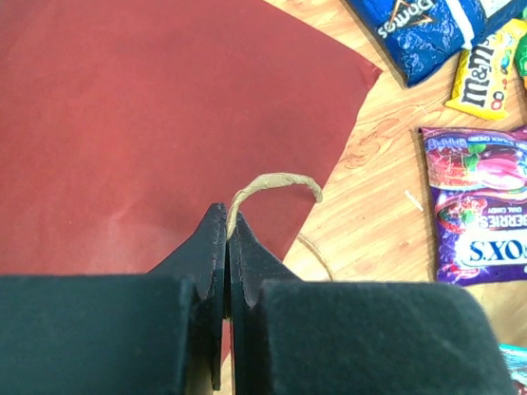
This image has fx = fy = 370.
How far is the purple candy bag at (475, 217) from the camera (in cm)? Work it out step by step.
Actual span ≈ 15.7 cm
Edges: (474, 129), (477, 283)
Span in the image = √((477 - 474)² + (283 - 129)²) = 154 px
Depth = focal length · actual span / span in the image = 370 · 15.7 / 154 = 37.7 cm
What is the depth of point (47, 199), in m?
0.357
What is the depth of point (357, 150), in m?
0.392
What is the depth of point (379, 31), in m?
0.402
